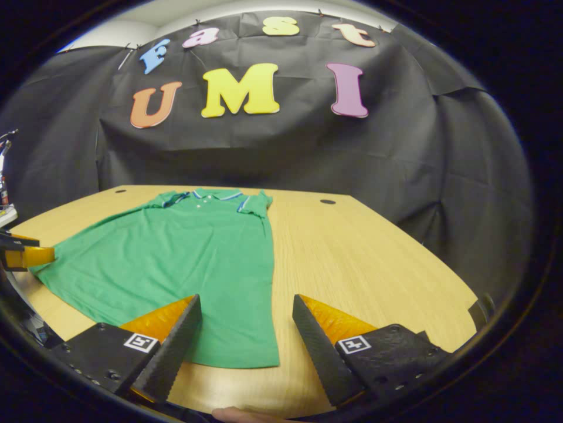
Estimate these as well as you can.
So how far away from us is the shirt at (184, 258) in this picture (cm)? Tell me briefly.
The shirt at (184, 258) is at a depth of 24.3 centimetres.
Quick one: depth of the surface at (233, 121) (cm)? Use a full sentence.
In this image, the depth of the surface at (233, 121) is roughly 68.4 centimetres.
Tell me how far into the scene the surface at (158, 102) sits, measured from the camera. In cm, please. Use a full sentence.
Relative to the camera, the surface at (158, 102) sits at a depth of 63.9 centimetres.
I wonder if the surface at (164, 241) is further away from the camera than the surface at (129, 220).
nope
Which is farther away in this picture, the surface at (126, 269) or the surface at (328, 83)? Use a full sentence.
As for the surface at (126, 269) and the surface at (328, 83), the farther away is the surface at (328, 83).
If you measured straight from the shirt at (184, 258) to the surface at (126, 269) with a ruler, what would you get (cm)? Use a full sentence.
Measured point to point, the shirt at (184, 258) and the surface at (126, 269) are 9.4 centimetres apart.
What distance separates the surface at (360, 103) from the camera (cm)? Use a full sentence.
Along the camera's viewing axis, the surface at (360, 103) is 59.5 centimetres out.
